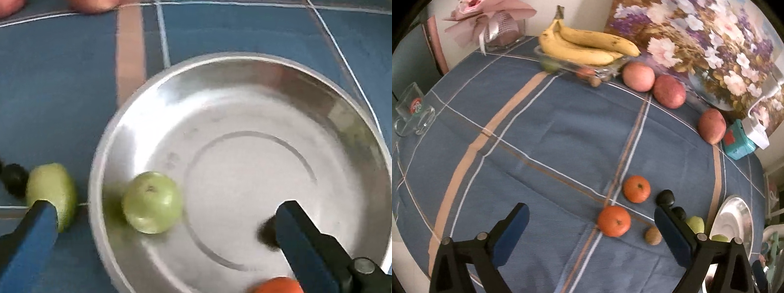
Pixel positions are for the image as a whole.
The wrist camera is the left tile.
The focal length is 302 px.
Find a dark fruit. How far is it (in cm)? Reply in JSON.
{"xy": [266, 232], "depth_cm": 20.1}
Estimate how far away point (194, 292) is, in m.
0.18
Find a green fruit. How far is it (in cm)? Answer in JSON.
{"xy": [152, 201], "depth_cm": 16.9}
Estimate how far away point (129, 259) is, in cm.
17.6
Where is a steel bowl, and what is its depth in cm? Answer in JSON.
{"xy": [348, 104], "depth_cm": 22.0}
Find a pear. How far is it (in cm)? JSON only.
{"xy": [53, 190], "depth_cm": 18.6}
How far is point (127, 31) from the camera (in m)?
0.30
